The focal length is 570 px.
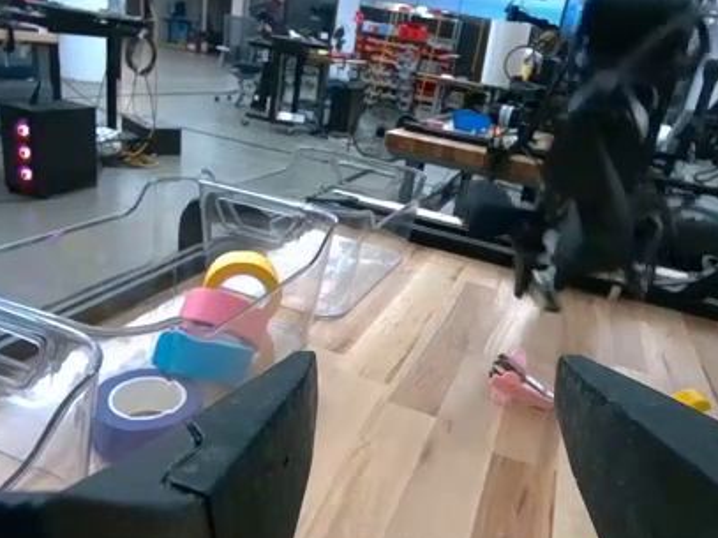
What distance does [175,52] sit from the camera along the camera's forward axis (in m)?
5.218

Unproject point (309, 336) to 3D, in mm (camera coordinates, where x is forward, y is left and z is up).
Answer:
(497, 42, -58)

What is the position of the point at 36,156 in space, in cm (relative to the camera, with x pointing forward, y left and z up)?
(338.9, 185.1, 64.7)

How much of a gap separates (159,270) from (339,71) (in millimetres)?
4510

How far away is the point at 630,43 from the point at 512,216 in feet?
0.494

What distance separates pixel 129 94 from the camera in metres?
4.747

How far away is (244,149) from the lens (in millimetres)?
4803

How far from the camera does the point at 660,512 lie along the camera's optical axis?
0.070 metres

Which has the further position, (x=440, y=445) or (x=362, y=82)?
(x=362, y=82)

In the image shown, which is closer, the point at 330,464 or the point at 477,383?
the point at 330,464

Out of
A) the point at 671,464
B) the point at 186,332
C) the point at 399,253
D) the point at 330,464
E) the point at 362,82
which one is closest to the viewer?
the point at 671,464

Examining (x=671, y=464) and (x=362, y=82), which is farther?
(x=362, y=82)

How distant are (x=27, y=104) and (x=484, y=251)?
350.7cm

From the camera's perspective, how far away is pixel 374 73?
4.594 meters

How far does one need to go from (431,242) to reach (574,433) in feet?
2.283

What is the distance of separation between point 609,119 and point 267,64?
501.3 centimetres

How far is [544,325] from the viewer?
592 mm

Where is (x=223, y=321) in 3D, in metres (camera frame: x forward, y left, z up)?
(0.397, 0.093, -0.037)

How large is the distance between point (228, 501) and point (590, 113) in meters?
0.364

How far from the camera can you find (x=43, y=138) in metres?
3.398

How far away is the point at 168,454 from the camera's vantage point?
67 mm

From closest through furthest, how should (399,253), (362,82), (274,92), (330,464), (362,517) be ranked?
(362,517)
(330,464)
(399,253)
(362,82)
(274,92)

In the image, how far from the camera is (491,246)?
0.765 meters
